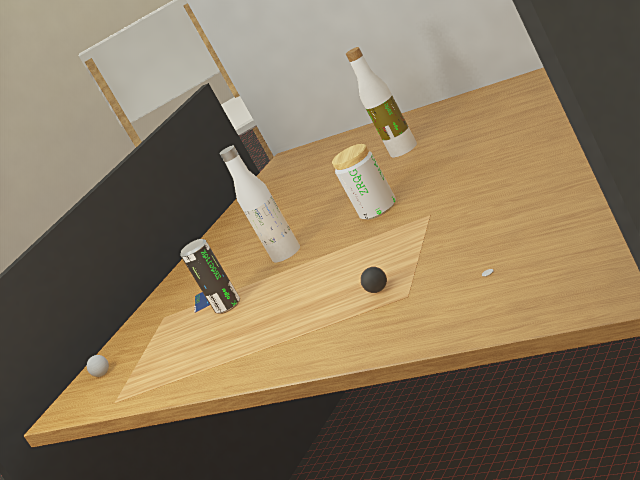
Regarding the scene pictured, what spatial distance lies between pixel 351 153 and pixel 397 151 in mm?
278

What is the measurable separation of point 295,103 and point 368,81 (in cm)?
43.0

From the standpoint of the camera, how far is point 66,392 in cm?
243.2

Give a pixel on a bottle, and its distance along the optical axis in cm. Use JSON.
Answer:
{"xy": [381, 107], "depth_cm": 263.6}

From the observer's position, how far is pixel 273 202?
8.066 ft

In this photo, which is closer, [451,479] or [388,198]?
[388,198]

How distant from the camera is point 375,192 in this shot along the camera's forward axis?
94.99 inches

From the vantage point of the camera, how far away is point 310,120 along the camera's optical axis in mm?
3037

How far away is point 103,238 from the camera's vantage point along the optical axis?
2739 mm

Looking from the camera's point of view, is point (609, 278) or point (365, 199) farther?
point (365, 199)

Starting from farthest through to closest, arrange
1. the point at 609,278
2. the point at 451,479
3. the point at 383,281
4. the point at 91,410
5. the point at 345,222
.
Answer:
the point at 451,479 > the point at 345,222 > the point at 91,410 > the point at 383,281 > the point at 609,278

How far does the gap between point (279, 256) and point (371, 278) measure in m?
0.400

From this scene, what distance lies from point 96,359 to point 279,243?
1.299 feet

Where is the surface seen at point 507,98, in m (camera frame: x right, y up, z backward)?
(0.376, 0.284, -2.660)

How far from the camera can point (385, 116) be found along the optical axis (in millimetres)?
2643

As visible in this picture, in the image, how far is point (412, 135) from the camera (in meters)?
2.682

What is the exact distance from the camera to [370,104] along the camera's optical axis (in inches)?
103.85

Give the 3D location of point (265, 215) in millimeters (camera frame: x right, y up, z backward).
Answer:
(-101, 45, -2446)
